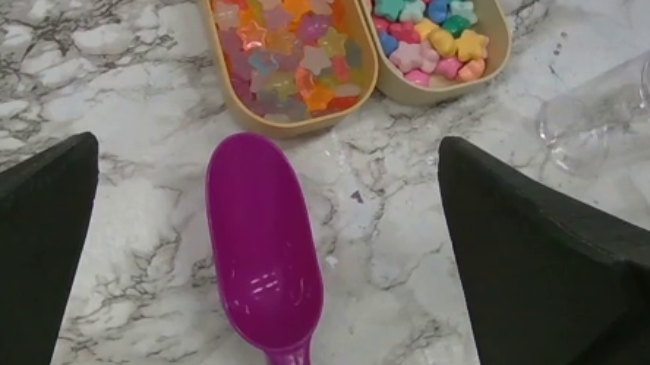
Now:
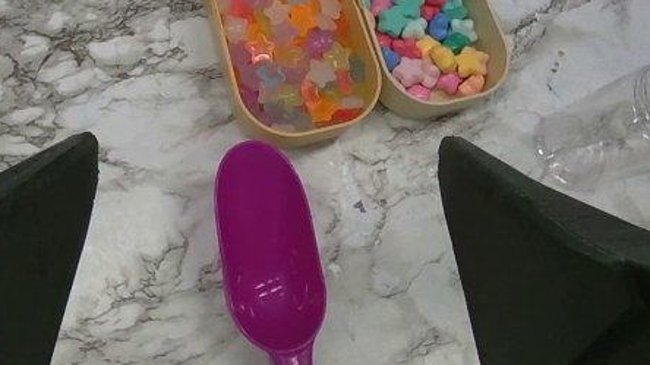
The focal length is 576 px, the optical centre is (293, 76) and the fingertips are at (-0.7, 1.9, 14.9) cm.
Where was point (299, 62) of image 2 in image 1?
[292, 48]
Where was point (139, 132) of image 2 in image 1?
[128, 124]
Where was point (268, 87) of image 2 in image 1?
[261, 75]
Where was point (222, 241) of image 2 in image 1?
[215, 237]
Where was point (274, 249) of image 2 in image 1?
[268, 244]
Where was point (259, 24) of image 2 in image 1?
[251, 9]
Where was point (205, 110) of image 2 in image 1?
[196, 100]
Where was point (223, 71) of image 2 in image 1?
[214, 59]
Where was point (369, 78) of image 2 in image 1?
[366, 64]
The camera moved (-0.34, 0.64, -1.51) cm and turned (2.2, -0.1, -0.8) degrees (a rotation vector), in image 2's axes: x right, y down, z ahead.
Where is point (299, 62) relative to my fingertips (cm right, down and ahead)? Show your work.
Match in image 1: (292, 48)
Lens distortion: small
Without the rotation = (292, 48) rotated by (-2.2, 0.1, 0.8) degrees = (293, 70)
Shift in y = 70 - 62 = 8 px, too small to triangulate
Depth ≈ 40.7 cm
Right of the camera = (x - centre x) · depth / focal length = (299 - 293) · 40.7 / 576 = 0.4 cm
Down from the camera = (y - centre y) · depth / focal length = (62 - 76) · 40.7 / 576 = -1.0 cm
From the fingertips = (right, down, depth) - fingertips = (0.4, -1.0, 40.7) - (-0.7, 1.9, 14.9) = (1.1, -2.9, 25.8) cm
Between the fingers? no
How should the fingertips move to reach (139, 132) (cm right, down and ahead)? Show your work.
Match in image 1: (128, 124)
Lens distortion: small
Without the rotation = (128, 124) rotated by (-2.2, 0.1, 0.8) degrees = (128, 144)
Shift in y = 144 - 132 = 12 px
Pixels from centre = 144 - 76 = 68 px
Depth = (focal length · move down - pixels from centre · move ahead) / shift = (576 · 0.64 - 68 · (-1.51)) / 12 = (368.64 - (-102.68)) / 12 = 471.32 / 12 = 39.3 cm
Right of the camera = (x - centre x) · depth / focal length = (139 - 293) · 39.3 / 576 = -10.5 cm
Down from the camera = (y - centre y) · depth / focal length = (132 - 76) · 39.3 / 576 = 3.8 cm
From the fingertips = (right, down, depth) - fingertips = (-10.5, 3.8, 39.3) - (-0.7, 1.9, 14.9) = (-9.8, 1.9, 24.4) cm
Between the fingers? no
